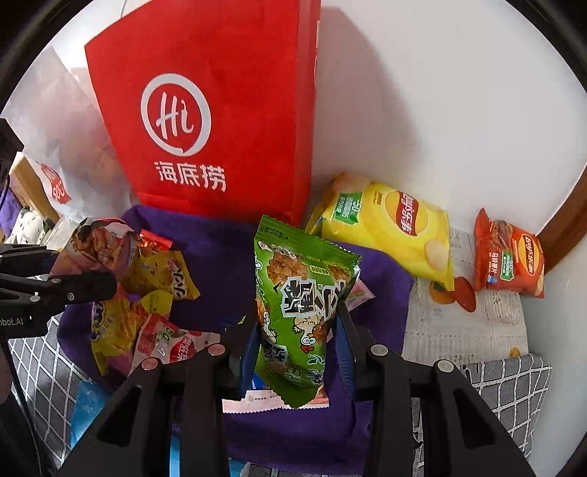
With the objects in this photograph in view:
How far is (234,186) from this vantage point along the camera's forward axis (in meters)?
0.197

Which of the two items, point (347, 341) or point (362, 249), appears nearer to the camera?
point (347, 341)

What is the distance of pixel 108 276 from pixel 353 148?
0.913ft

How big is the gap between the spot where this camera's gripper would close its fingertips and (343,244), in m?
0.113

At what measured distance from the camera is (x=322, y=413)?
0.497 ft

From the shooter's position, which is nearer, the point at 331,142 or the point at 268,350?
the point at 268,350

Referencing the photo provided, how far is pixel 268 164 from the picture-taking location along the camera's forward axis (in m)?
0.171

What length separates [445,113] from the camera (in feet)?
0.594

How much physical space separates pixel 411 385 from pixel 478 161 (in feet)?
0.974

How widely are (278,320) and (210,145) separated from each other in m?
0.155

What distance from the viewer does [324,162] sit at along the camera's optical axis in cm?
27.8

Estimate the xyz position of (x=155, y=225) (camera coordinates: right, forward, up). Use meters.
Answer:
(-0.182, 0.246, 0.032)

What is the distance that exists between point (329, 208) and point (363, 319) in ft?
0.391

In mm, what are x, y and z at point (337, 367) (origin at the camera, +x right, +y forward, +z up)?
(33, 174, -101)

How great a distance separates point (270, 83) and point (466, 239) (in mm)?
350

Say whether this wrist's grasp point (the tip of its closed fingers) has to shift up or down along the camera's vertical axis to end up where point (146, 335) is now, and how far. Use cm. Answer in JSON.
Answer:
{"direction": "down", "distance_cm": 3.2}

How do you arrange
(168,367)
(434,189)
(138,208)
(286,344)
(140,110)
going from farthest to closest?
(434,189)
(138,208)
(140,110)
(286,344)
(168,367)

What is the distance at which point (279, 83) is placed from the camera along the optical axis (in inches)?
4.47

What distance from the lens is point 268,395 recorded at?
0.498 feet

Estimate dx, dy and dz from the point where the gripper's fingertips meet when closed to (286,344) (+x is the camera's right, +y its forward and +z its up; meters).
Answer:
(-0.006, -0.039, -0.003)

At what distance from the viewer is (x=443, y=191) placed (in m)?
0.264

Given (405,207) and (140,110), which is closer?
(140,110)

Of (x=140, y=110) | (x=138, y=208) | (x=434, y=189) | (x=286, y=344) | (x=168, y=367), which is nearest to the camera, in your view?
(x=168, y=367)

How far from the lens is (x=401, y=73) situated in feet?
0.533

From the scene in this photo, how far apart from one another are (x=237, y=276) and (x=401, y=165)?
9.39 inches

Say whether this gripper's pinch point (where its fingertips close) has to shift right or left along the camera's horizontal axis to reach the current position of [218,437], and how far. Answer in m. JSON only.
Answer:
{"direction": "left", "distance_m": 0.022}

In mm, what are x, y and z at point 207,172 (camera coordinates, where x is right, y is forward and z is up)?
(-85, 192, 73)
